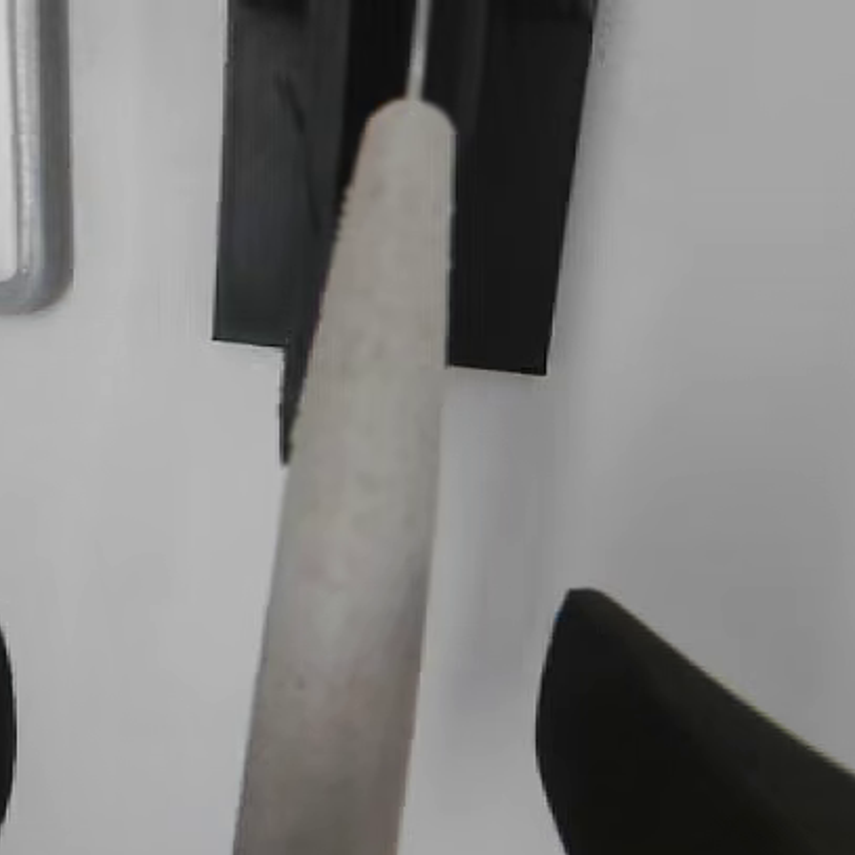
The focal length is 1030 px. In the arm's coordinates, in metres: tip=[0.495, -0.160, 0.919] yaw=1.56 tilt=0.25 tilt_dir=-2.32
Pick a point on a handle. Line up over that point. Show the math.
Handle: at (347, 524)
Where the gripper would land: (280, 681)
Offset right in the picture ≈ 0.009 m
Offset up in the picture ≈ 0.023 m
Picture right, in the arm's axes = (cos(yaw), sin(yaw)) = (cos(1.56), sin(1.56)) = (0.011, 1.000)
Picture up, in the arm's axes = (-sin(yaw), cos(yaw)) = (-1.000, 0.011)
Move = offset right × picture right + offset up × picture up = 0.009 × (0.011, 1.000) + 0.023 × (-1.000, 0.011) = (-0.023, 0.009) m
Target = tip + move = (0.495, -0.160) + (-0.023, 0.009) = (0.472, -0.151) m
Distance to move = √((-0.023)² + 0.009²) = 0.025 m
Lined up before moving (within 0.02 m)? 0.025 ≥ 0.02, so no
